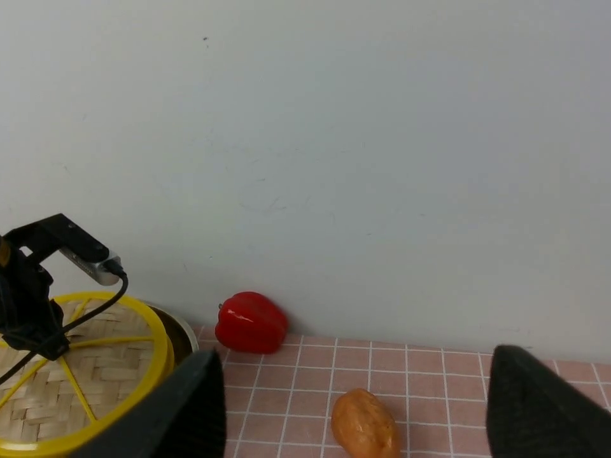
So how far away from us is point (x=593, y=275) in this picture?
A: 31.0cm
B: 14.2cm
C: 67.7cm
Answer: C
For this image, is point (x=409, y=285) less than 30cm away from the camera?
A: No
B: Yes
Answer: A
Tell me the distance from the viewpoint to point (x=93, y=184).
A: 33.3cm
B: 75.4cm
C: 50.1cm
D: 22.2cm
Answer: B
